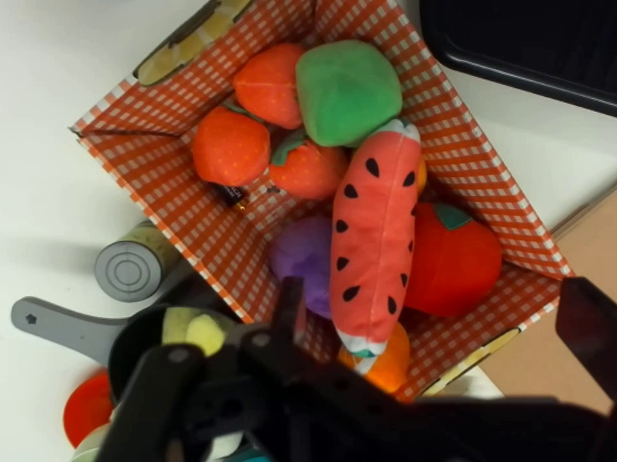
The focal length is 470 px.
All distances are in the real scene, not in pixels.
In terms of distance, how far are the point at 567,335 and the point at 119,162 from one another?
0.237m

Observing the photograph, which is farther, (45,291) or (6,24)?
(45,291)

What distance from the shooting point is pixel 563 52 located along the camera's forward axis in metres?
0.333

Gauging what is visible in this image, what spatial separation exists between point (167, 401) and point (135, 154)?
0.727 ft

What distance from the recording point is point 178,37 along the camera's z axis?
24.6 centimetres

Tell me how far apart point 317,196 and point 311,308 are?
76 mm

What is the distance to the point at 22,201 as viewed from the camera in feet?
1.208

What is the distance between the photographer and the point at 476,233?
29.9cm

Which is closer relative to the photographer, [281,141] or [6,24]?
[281,141]

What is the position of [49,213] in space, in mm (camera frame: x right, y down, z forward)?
(-195, -13, 371)

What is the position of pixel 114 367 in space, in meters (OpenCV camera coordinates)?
(-0.126, 0.090, 0.317)

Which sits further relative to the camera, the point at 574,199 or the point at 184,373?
the point at 574,199

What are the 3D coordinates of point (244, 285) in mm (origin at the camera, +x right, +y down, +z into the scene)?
(-40, 35, 303)

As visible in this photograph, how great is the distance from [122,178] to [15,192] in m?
0.154

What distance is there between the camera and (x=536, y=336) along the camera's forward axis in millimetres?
390

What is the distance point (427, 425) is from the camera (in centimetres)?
7.8

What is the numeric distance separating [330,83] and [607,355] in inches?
7.79

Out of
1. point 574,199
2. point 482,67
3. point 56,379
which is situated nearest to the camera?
point 482,67

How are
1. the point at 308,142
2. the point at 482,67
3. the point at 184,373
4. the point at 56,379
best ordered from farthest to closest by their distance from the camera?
the point at 56,379 → the point at 482,67 → the point at 308,142 → the point at 184,373

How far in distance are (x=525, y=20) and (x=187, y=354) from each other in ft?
1.105

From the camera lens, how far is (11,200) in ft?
1.207

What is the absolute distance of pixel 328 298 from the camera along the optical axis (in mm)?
306

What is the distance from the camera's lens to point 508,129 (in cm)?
36.0
